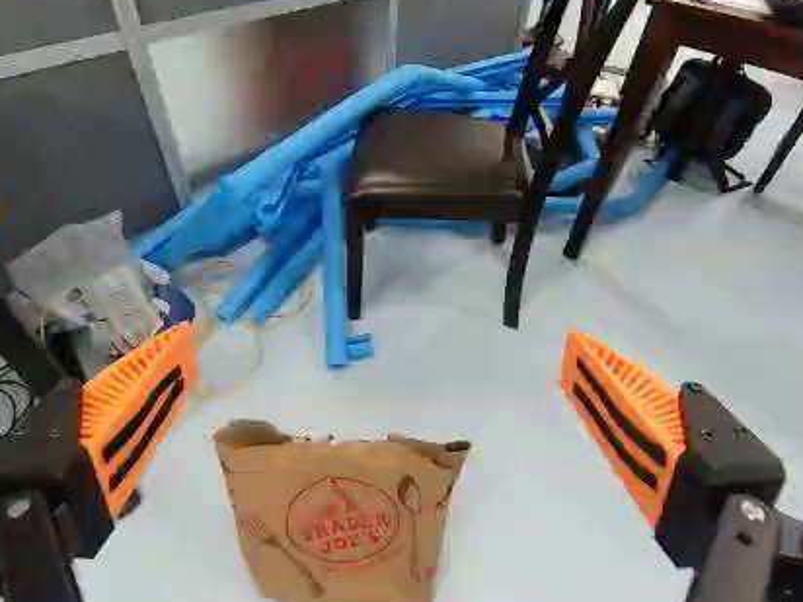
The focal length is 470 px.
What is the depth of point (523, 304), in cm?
134.1
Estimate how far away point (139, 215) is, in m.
1.30
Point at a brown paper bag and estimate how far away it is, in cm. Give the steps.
Pixel: (340, 517)
Endpoints: (235, 509), (443, 529)
Apparent span = sqrt((443 - 235)**2 + (529 - 509)**2) = 209 px
True span ~ 32.5 cm
Distance = focal length * true span / apparent span = 470 * 32.5 / 209 = 73.1 cm
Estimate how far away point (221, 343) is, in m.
1.22
